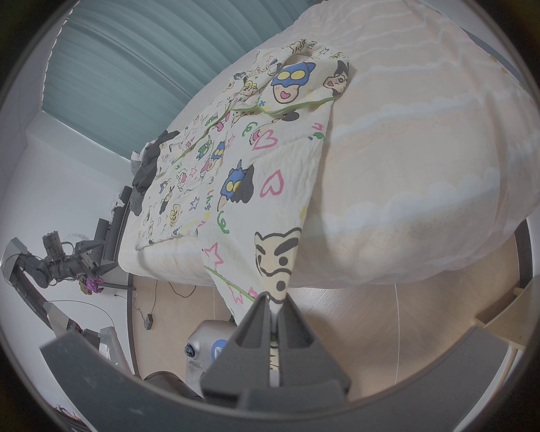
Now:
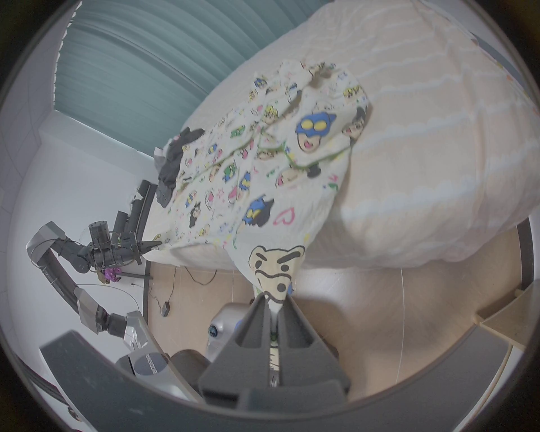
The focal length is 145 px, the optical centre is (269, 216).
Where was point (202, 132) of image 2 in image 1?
[178, 132]
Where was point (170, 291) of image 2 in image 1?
[152, 303]
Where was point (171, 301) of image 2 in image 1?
[154, 313]
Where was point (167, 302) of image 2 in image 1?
[150, 314]
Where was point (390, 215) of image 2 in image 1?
[396, 224]
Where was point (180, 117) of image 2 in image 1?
[164, 121]
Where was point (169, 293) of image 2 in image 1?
[151, 305]
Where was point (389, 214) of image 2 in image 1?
[395, 221]
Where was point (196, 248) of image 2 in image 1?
[161, 262]
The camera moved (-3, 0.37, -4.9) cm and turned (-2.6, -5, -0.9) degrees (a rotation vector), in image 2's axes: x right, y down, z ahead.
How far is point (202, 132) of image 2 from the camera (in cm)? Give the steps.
Same point in image 1: (178, 132)
Lens distortion: too large to triangulate
Estimated depth ~ 56.0 cm
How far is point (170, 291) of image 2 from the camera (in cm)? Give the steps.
Same point in image 1: (152, 303)
Lens distortion: too large to triangulate
Estimated depth ~ 129.5 cm
